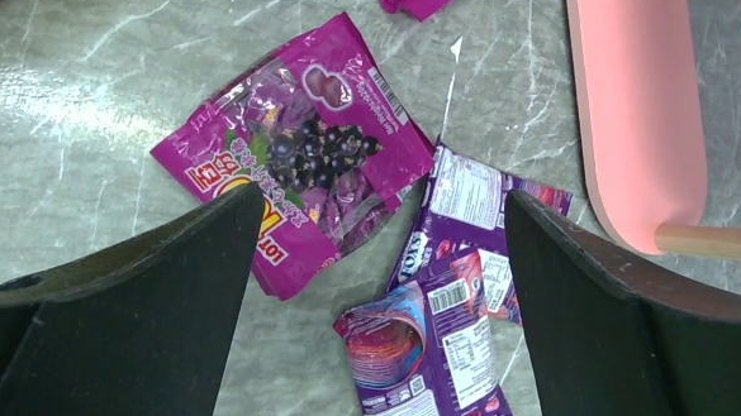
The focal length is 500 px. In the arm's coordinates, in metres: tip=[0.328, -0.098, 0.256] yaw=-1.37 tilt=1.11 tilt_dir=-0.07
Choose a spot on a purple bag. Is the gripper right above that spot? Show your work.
Purple bag: pixel (310, 125)
Spot straight below the gripper: (236, 206)
Offset right in the image ≈ 0.037 m
Offset up in the image ≈ 0.055 m
Image right, in the arm's axes = (cos(yaw), sin(yaw)) = (cos(-1.37), sin(-1.37)) = (0.199, -0.980)
Image up, in the arm's axes = (-sin(yaw), cos(yaw)) = (0.980, 0.199)
Move = offset right × image right + offset up × image up = 0.037 × (0.199, -0.980) + 0.055 × (0.980, 0.199) = (0.061, -0.025) m
Goal = tip + move = (0.328, -0.098) + (0.061, -0.025) = (0.389, -0.123) m
Distance to move = √(0.061² + (-0.025)²) = 0.066 m
Lined up (within 0.02 m)? 0.066 ≥ 0.02, so no
